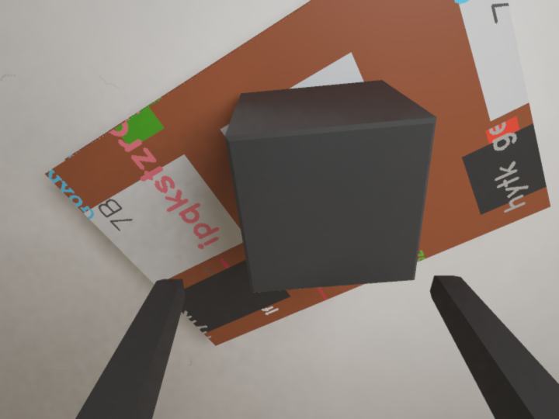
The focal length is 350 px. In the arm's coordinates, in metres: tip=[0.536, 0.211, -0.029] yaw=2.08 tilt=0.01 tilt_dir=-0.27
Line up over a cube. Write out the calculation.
Cube: at (330, 184)
Spot straight below the gripper: (302, 232)
Gap right in the picture ~ 0.008 m
Gap up in the picture ~ 0.018 m
Picture right, in the arm's axes = (cos(yaw), sin(yaw)) = (cos(2.08), sin(2.08)) = (-0.487, 0.873)
Picture up, in the arm's axes = (-sin(yaw), cos(yaw)) = (-0.873, -0.487)
Move = gap right * picture right + gap up * picture up = 0.008 * (-0.487, 0.873) + 0.018 * (-0.873, -0.487) = (-0.020, -0.002) m
Target = tip + move = (0.536, 0.211) + (-0.020, -0.002) = (0.516, 0.209) m
Length of the move = sqrt((-0.020)**2 + (-0.002)**2) = 0.02010 m
Already lined up (within 0.02 m)? 0.02010 >= 0.02, so no
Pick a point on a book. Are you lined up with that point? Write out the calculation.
Book: at (185, 166)
Spot straight below the gripper: (302, 232)
Gap right in the picture ~ -0.052 m
Gap up in the picture ~ -0.002 m
Picture right, in the arm's axes = (cos(yaw), sin(yaw)) = (cos(2.08), sin(2.08)) = (-0.487, 0.873)
Picture up, in the arm's axes = (-sin(yaw), cos(yaw)) = (-0.873, -0.487)
Move = gap right * picture right + gap up * picture up = -0.052 * (-0.487, 0.873) + (-0.002) * (-0.873, -0.487) = (0.027, -0.044) m
Target = tip + move = (0.536, 0.211) + (0.027, -0.044) = (0.563, 0.167) m
Length of the move = sqrt(0.027**2 + (-0.044)**2) = 0.052 m
Lined up (within 0.02 m)? 0.052 >= 0.02, so no
